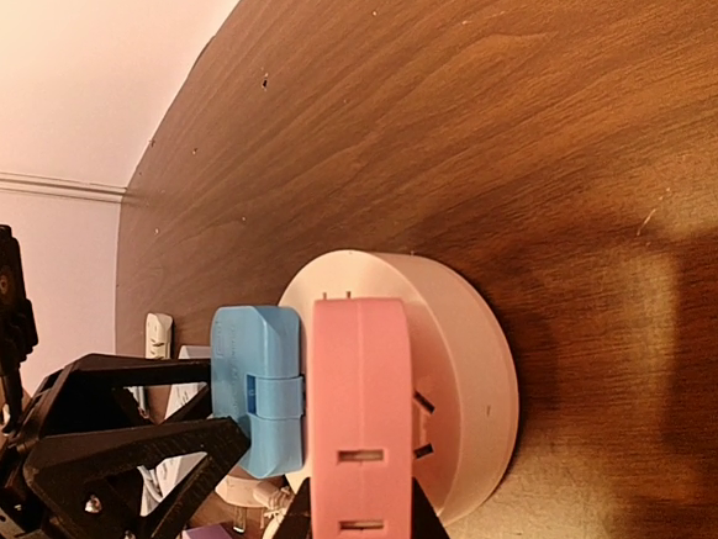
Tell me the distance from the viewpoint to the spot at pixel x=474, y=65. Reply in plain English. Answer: The scene depth at the spot at pixel x=474, y=65 is 13.3 cm.
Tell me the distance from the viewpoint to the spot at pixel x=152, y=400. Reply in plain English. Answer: The scene depth at the spot at pixel x=152, y=400 is 44.8 cm.
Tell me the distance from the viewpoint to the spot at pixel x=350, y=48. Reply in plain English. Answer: The scene depth at the spot at pixel x=350, y=48 is 19.0 cm.
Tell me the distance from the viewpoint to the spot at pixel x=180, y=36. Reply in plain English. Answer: The scene depth at the spot at pixel x=180, y=36 is 39.8 cm.
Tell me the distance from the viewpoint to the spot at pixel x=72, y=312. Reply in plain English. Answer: The scene depth at the spot at pixel x=72, y=312 is 70.0 cm.
